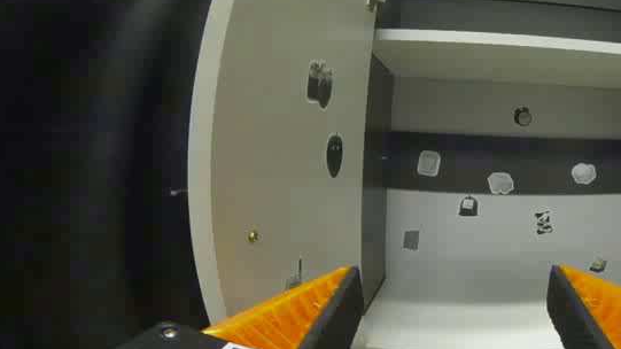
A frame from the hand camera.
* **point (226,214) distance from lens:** 7 in
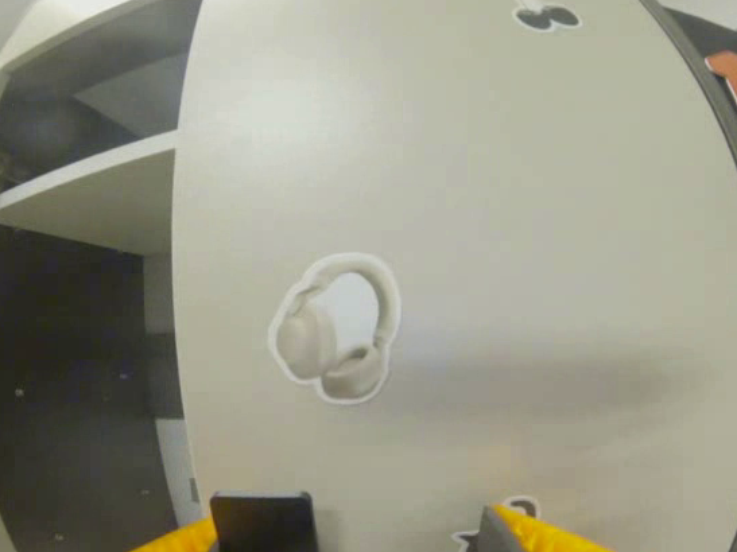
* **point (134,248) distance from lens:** 18 in
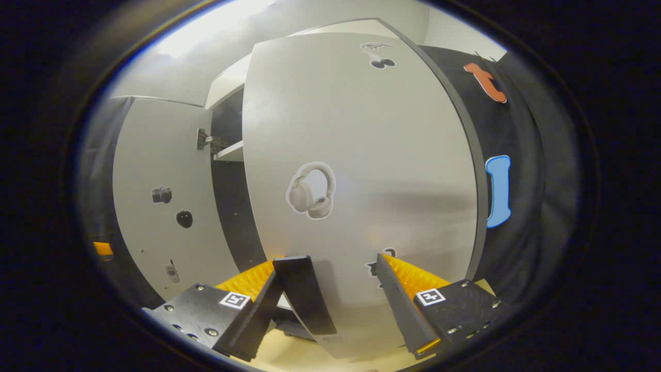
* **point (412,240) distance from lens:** 5 in
